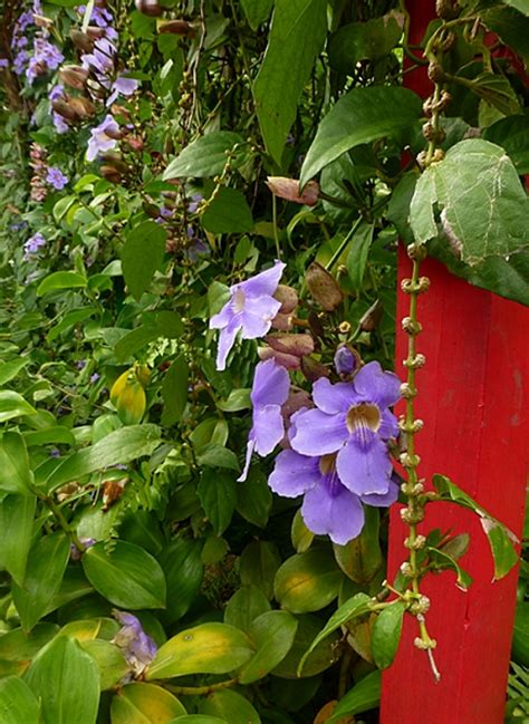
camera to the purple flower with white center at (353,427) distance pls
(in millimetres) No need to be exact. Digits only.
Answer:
598
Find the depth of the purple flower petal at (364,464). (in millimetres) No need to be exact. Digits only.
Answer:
587
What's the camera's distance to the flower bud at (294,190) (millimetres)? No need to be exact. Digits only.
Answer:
669
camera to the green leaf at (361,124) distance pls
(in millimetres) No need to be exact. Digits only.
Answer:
606
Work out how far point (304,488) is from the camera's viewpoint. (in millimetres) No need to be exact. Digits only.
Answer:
616
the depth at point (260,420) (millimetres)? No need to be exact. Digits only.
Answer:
627
